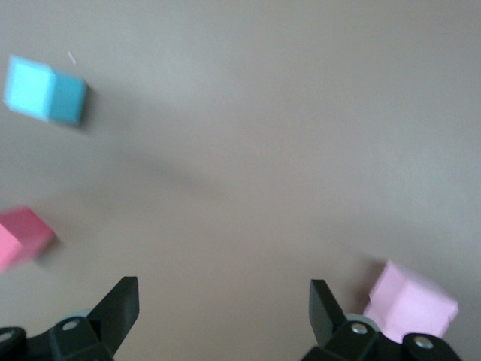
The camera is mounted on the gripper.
what's the side-to-side gap from the fingers to the light-blue cube at (42, 93)
(A) left by 24.4 centimeters
(B) right by 24.4 centimeters
A

What direction, left or right, puts the gripper in line with the pink block at (25, 235)?
(A) left
(B) right
A

If the hand keeps moving straight where it points, how far until the fingertips are level with the pink block at (25, 235)?
(A) 25.0 centimeters
(B) 12.0 centimeters
A

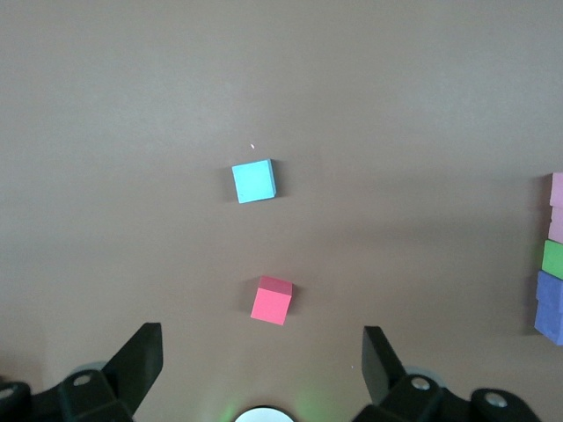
what's the side-to-side gap from the fingers to the light-blue cube at (255, 184)
(A) left by 3.7 centimeters
(B) right by 3.7 centimeters
A

If the hand keeps moving straight where it points, how far until the fingertips are level with the pink block at (273, 299)?
(A) 42.8 centimeters
(B) 81.4 centimeters
(C) 22.5 centimeters
A

